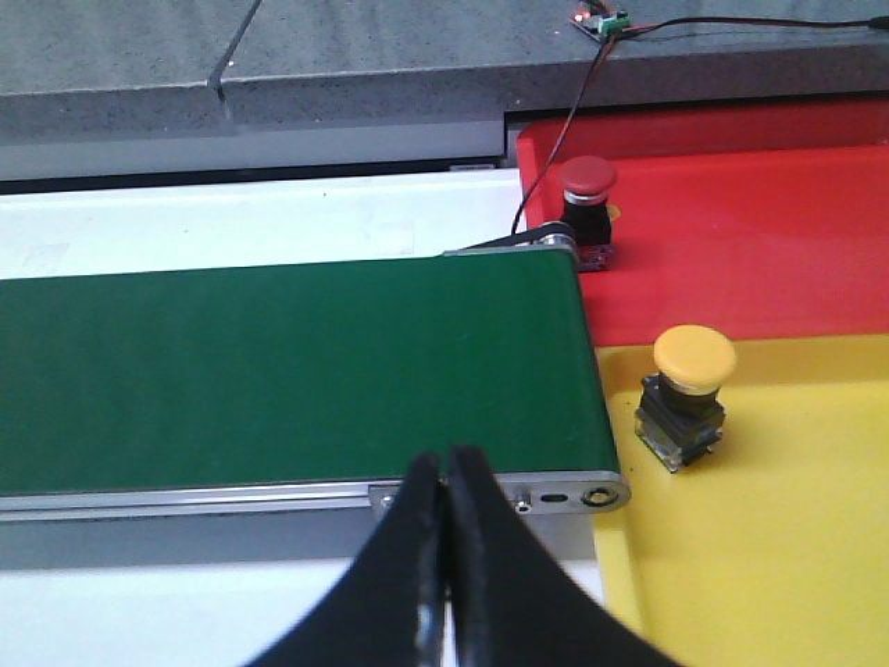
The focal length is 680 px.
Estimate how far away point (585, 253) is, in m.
0.470
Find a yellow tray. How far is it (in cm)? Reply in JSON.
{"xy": [745, 559], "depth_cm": 33.1}
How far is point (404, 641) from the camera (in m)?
0.063
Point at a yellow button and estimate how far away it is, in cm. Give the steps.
Position in the image: (692, 353)
Opposite edges: (669, 330), (721, 382)
Span in pixels = √((721 - 669)² + (382 - 330)²) = 74 px
Real span ≈ 3.5 cm
Distance = focal length × real span / span in pixels = 680 × 3.5 / 74 = 32.2 cm
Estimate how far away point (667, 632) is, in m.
0.311
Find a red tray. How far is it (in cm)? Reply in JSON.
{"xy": [752, 239], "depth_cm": 49.6}
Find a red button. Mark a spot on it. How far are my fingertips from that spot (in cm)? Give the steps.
Where the fingertips would meet: at (457, 505), depth ≈ 11.7 cm
Red button: at (588, 174), depth ≈ 43.8 cm
Ahead = object depth - fingertip depth = 43.8 - 11.7 = 32.1 cm
Right of the fingertips ≈ 9.2 cm
Down from the fingertips ≈ -12.3 cm
Total distance = √(ahead² + right² + down²) = √(32.1² + 9.2² + (-12.3)²) = 35.6 cm
